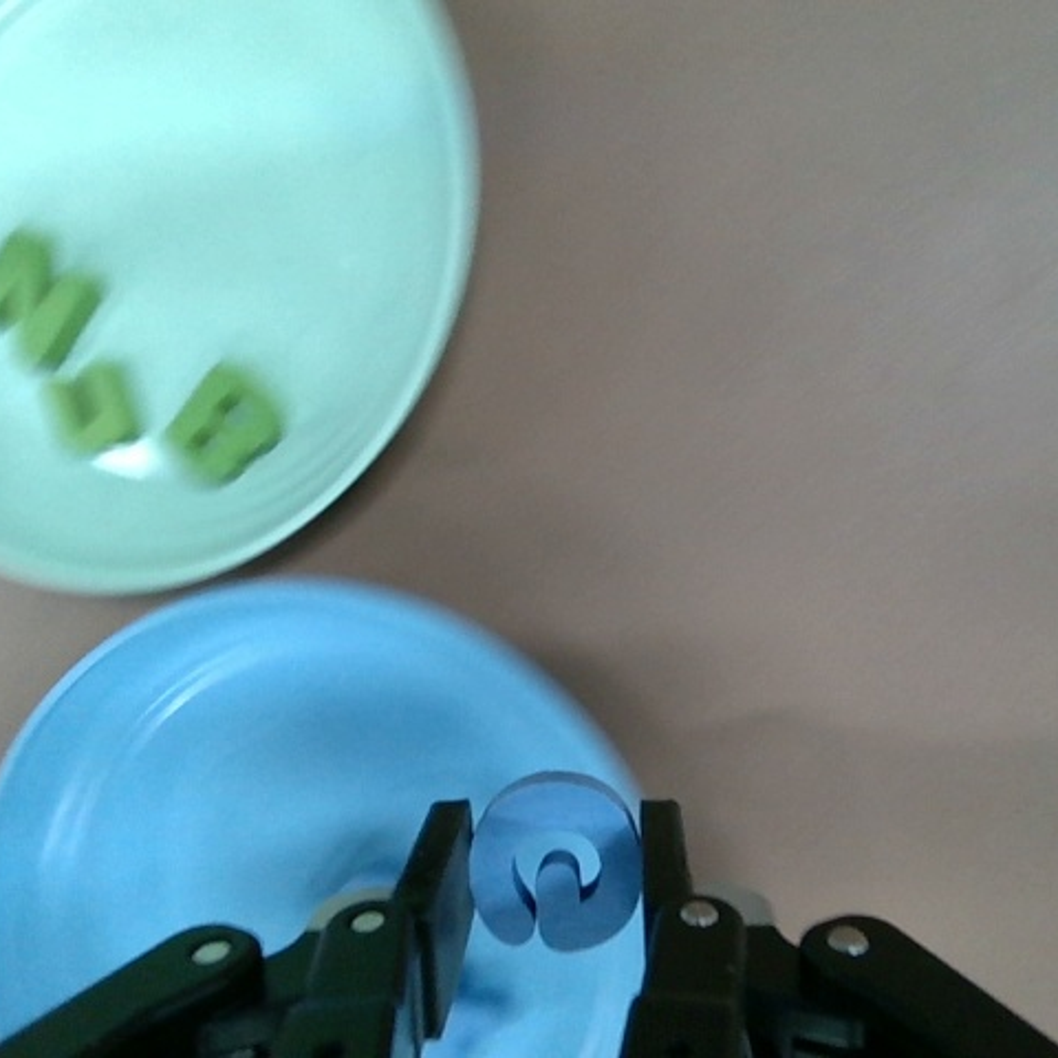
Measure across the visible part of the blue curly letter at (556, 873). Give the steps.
Real size ≈ 3.1 cm
Edge pixels: (556, 772), (556, 951)
Apparent size = 951 − 772 = 179 px
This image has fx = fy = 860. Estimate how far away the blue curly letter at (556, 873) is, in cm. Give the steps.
Distance = focal length × real size ÷ apparent size = 860 × 3.1 ÷ 179 = 14.9 cm
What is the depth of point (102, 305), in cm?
26.1
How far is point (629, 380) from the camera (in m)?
0.235
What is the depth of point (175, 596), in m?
0.262
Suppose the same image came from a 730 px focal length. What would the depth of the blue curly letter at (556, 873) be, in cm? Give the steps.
Distance = focal length × real size ÷ apparent size = 730 × 3.1 ÷ 179 = 12.6 cm
